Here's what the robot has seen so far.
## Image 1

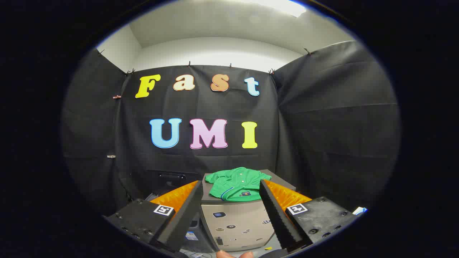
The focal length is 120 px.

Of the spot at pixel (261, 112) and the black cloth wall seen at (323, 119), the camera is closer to the black cloth wall seen at (323, 119).
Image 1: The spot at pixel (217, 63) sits 113.1 cm from the camera.
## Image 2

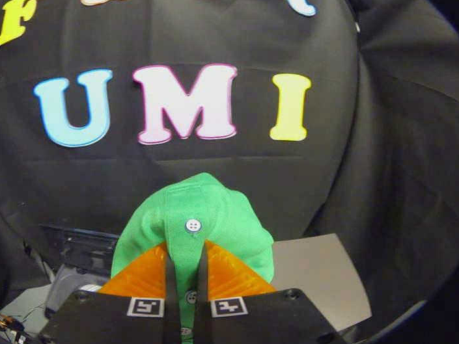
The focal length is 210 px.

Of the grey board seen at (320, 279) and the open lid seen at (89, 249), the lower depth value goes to the grey board.
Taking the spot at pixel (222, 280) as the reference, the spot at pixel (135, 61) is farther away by 46.7 cm.
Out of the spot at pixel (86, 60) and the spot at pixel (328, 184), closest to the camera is the spot at pixel (86, 60).
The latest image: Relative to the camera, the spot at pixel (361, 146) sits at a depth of 83.2 cm.
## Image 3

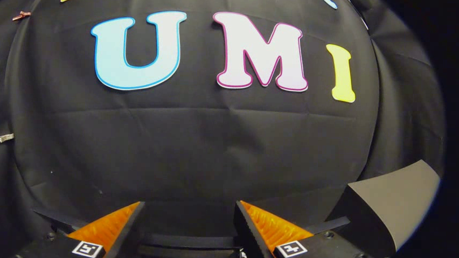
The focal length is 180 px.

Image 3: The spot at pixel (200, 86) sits 51.2 cm from the camera.
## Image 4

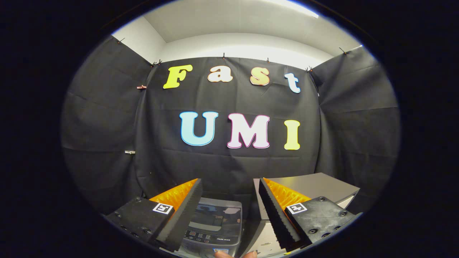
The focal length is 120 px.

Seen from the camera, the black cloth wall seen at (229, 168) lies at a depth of 87.5 cm.
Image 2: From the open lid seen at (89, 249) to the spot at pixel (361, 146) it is 109.8 cm.
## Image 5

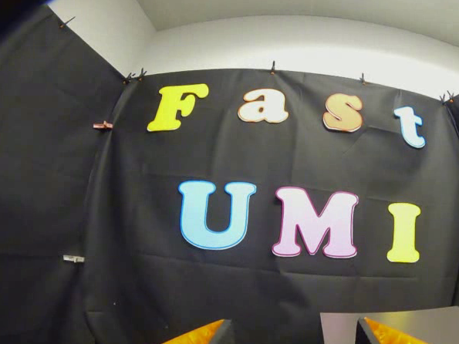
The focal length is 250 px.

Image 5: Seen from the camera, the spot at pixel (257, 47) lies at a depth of 131.5 cm.
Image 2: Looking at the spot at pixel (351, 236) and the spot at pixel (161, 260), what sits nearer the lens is the spot at pixel (161, 260).
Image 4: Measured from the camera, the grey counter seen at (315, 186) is 31.2 cm away.
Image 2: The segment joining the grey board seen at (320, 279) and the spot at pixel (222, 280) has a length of 37.7 cm.
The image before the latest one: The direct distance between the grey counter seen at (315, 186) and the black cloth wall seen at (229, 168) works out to 65.7 cm.
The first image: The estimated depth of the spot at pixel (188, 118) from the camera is 102.0 cm.
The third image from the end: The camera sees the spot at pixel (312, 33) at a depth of 57.5 cm.
